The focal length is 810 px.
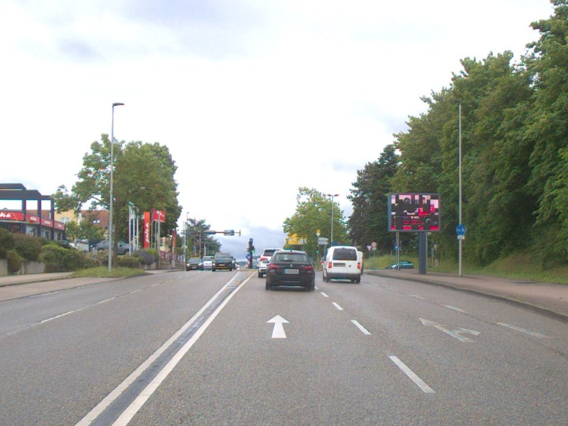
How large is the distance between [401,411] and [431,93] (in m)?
66.9

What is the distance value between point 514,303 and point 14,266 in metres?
34.9

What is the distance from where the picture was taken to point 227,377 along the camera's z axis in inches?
383

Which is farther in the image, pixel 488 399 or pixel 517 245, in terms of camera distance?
pixel 517 245

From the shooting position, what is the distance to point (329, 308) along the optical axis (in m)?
20.5

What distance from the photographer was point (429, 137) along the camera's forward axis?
69496mm

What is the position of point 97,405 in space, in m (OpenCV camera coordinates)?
(-1.83, 1.80, 7.90)

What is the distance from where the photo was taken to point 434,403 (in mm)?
8262

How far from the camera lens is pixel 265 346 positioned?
12706 millimetres

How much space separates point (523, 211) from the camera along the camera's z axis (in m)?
53.3

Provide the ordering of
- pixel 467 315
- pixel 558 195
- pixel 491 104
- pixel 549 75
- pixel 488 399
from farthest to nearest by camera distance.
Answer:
pixel 491 104 → pixel 549 75 → pixel 558 195 → pixel 467 315 → pixel 488 399

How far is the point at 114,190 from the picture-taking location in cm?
5032

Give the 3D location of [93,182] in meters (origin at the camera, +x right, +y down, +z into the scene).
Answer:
(-12.55, -1.89, 53.68)

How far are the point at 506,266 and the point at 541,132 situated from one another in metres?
14.2

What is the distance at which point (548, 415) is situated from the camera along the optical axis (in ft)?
25.4

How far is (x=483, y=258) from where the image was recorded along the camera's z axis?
202 feet

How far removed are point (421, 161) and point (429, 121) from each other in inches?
140

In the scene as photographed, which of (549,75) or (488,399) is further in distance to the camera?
(549,75)

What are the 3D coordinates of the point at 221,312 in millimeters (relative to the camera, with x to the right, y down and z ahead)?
(-1478, 2241, 18994)

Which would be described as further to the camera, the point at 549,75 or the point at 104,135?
the point at 104,135

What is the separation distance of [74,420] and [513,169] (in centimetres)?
4231

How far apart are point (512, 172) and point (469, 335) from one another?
33532mm

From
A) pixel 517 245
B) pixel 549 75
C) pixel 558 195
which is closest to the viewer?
pixel 558 195
